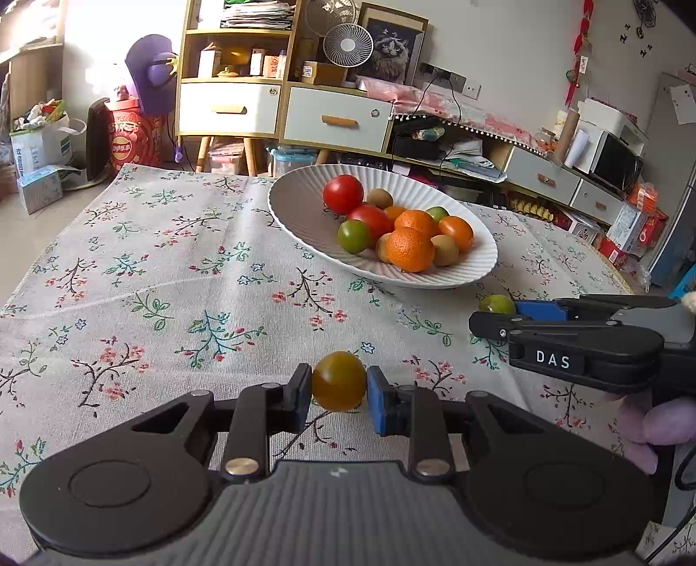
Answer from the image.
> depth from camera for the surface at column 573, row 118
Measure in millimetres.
1018 millimetres.
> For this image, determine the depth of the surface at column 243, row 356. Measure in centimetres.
18.5 centimetres.
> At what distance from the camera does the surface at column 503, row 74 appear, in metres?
1.104 metres.
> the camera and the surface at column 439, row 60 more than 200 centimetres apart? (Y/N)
N.
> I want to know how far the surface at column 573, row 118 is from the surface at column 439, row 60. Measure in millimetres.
673 millimetres.
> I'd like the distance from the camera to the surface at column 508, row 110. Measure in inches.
48.0 inches.
